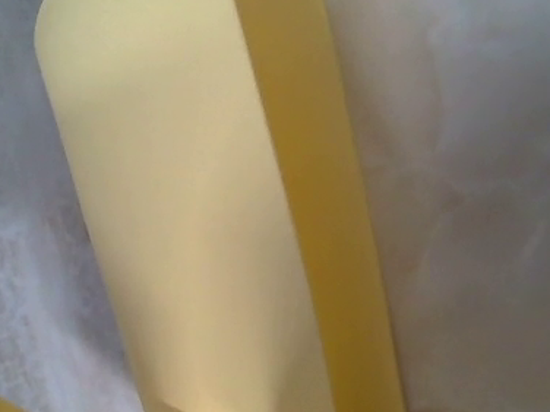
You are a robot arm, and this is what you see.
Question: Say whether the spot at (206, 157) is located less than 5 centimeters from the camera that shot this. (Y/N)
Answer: N.

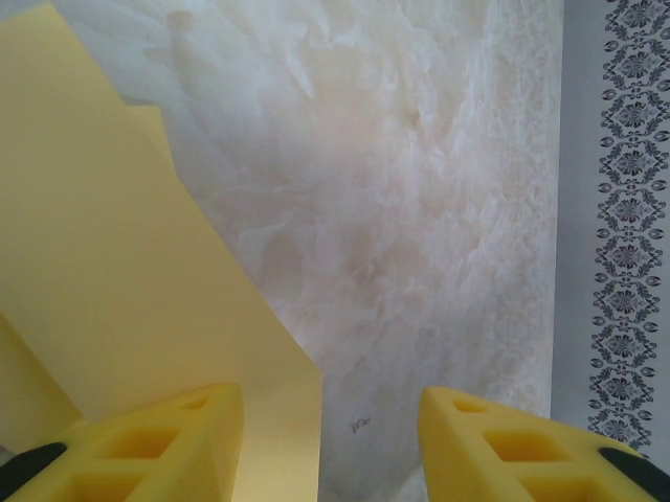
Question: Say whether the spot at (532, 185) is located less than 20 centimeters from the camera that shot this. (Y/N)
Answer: N.

